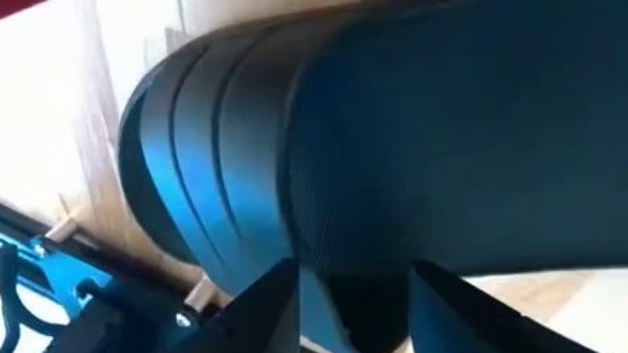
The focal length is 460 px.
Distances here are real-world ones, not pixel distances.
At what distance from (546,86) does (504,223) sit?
0.046m

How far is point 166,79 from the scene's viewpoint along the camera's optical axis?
0.154 metres

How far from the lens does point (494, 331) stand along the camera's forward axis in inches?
2.68

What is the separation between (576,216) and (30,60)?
0.240 m

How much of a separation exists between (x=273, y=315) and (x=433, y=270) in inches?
1.58

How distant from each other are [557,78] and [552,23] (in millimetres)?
15

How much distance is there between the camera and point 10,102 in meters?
0.246

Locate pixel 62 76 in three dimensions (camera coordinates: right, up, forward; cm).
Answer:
(-11.7, 4.7, 21.7)

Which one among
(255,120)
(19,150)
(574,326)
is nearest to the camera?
(255,120)

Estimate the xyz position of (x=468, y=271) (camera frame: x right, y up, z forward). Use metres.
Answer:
(0.055, -0.034, 0.160)

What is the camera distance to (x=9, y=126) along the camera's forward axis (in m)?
0.261

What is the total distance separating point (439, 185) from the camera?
150 millimetres

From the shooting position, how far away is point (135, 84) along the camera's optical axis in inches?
7.92

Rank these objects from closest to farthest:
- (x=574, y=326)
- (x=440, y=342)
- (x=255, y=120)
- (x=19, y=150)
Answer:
(x=440, y=342)
(x=255, y=120)
(x=574, y=326)
(x=19, y=150)

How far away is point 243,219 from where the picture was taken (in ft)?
0.432

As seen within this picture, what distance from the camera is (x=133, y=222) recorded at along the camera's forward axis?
268 millimetres

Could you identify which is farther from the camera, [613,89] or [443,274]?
[613,89]

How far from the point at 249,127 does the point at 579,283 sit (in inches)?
5.47

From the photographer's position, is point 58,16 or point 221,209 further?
point 58,16

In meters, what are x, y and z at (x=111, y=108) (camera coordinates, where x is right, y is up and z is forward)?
(-0.095, 0.032, 0.217)

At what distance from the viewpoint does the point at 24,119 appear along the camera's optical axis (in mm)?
251

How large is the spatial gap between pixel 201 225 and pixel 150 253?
0.151 meters

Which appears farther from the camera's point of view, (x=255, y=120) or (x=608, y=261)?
(x=608, y=261)
